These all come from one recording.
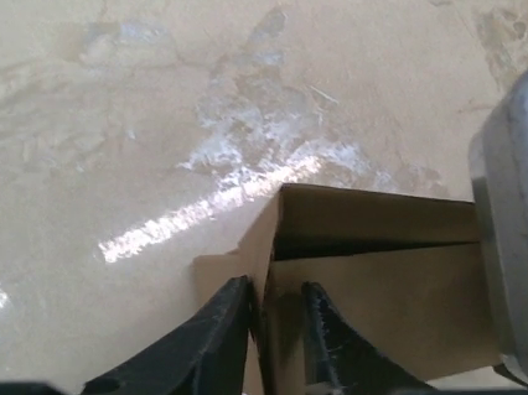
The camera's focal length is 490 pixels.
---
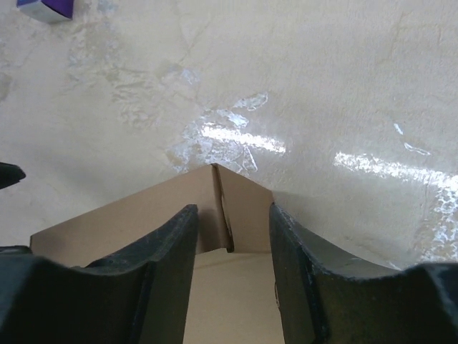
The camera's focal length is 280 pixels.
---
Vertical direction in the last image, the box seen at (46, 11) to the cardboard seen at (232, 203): down.
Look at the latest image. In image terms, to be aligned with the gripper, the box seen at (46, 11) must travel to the right.
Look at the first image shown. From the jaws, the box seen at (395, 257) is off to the right as seen in the photo.
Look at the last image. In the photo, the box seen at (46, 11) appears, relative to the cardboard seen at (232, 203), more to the left.
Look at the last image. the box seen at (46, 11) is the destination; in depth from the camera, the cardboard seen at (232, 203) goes farther
